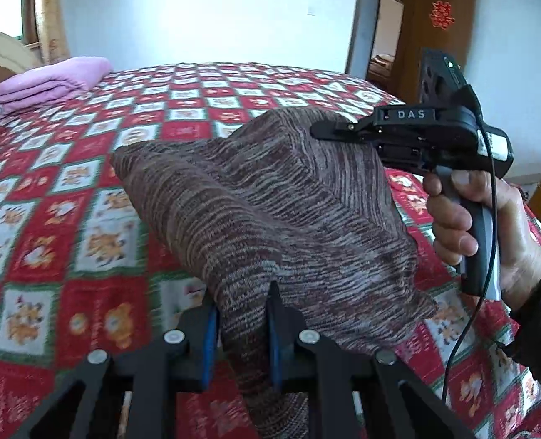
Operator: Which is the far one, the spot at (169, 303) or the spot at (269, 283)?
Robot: the spot at (169, 303)
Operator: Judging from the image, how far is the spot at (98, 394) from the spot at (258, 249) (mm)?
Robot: 92 mm
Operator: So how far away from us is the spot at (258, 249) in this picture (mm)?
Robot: 120 mm
